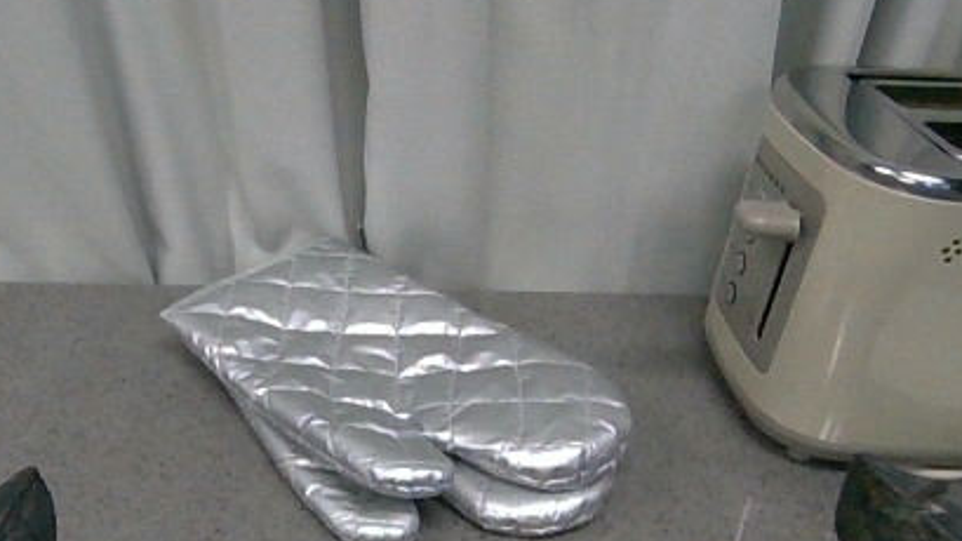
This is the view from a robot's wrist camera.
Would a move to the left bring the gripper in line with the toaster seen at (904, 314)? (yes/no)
no
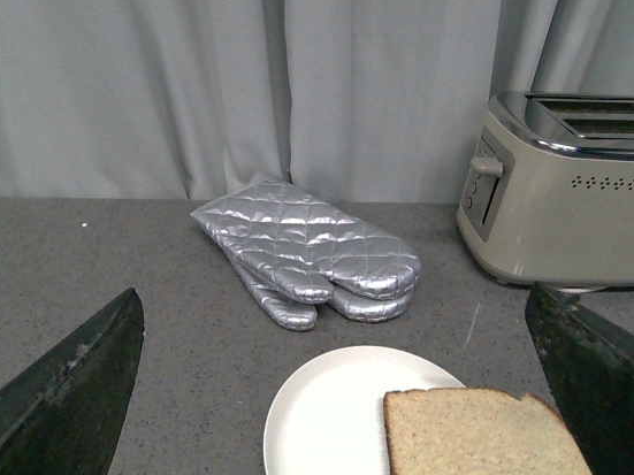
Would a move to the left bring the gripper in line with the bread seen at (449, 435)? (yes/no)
no
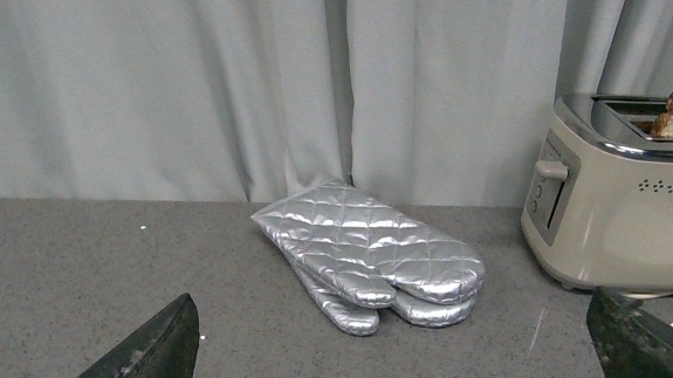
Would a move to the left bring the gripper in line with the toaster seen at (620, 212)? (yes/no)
no
